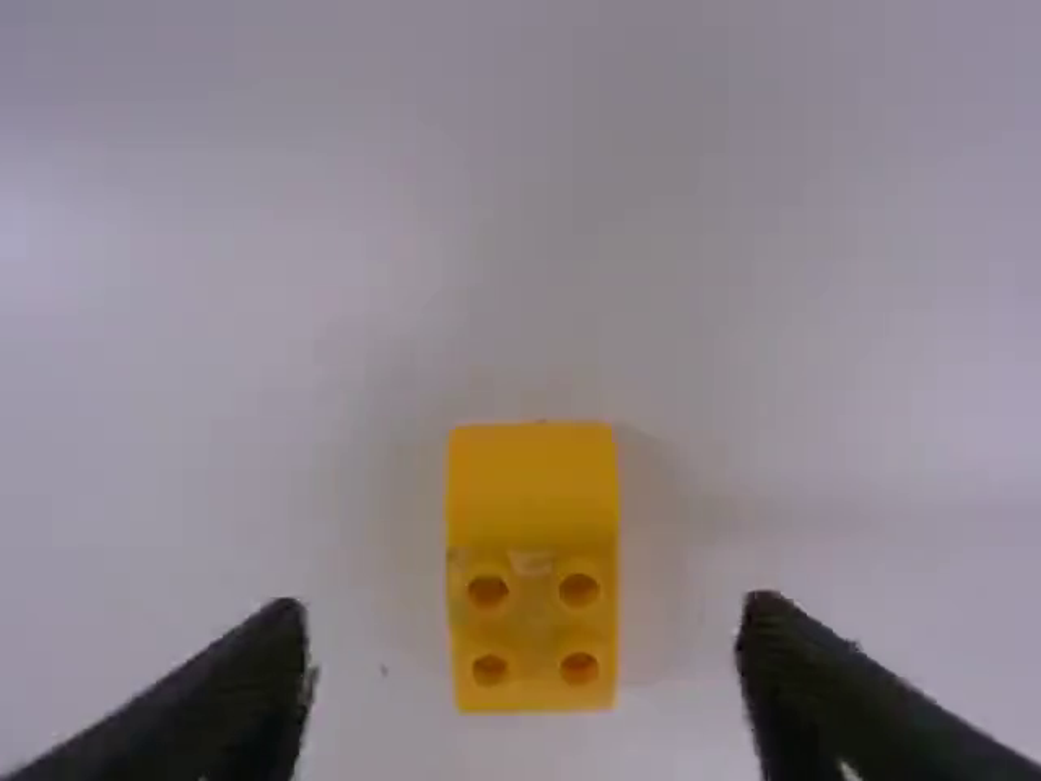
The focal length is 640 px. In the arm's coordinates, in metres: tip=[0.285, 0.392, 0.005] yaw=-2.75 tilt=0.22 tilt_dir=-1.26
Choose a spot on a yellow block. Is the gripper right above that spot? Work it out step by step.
Yellow block: pixel (532, 488)
Spot straight below the gripper: (525, 589)
Error right in the image ~ 0.001 m
Error up in the image ~ 0.016 m
Image right, in the arm's axes = (cos(yaw), sin(yaw)) = (cos(-2.75), sin(-2.75)) = (-0.924, -0.382)
Image up, in the arm's axes = (-sin(yaw), cos(yaw)) = (0.382, -0.924)
Move = error right * image right + error up * image up = 0.001 * (-0.924, -0.382) + 0.016 * (0.382, -0.924) = (0.005, -0.015) m
Target = tip + move = (0.285, 0.392) + (0.005, -0.015) = (0.290, 0.377) m
Length of the move = sqrt(0.005**2 + (-0.015)**2) = 0.016 m
Lined up (within 0.02 m)? 0.016 < 0.02, so yes
